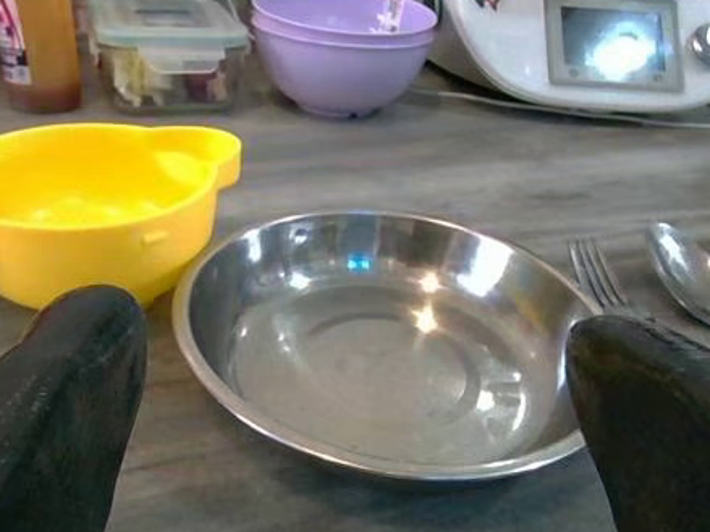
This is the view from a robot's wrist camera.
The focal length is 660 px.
Judge whether the plate located at x=374, y=337 lies more than 0.1 m away from the camera.
a: Yes
b: No
Answer: a
Check whether the distance from the camera to pixel x=532, y=519 exceeds 0.12 m.
a: No
b: Yes
Answer: b
Which of pixel x=659, y=180 and pixel x=290, y=372 is the camera farther from?
a: pixel x=659, y=180
b: pixel x=290, y=372
Answer: a
What's the camera depth reading for pixel x=55, y=168?
a: 2.71 m
b: 0.61 m
c: 1.28 m
d: 0.29 m
Answer: d
Which one is less deep in the scene, pixel x=180, y=330 or pixel x=461, y=295?
a: pixel x=461, y=295
b: pixel x=180, y=330
Answer: b
Give me the range from the camera to pixel x=311, y=173.
a: 0.21 m
b: 0.42 m
Answer: b
Estimate the real-world distance between the plate located at x=374, y=337 and pixel x=55, y=168.
a: 0.34 m
b: 0.16 m
Answer: b
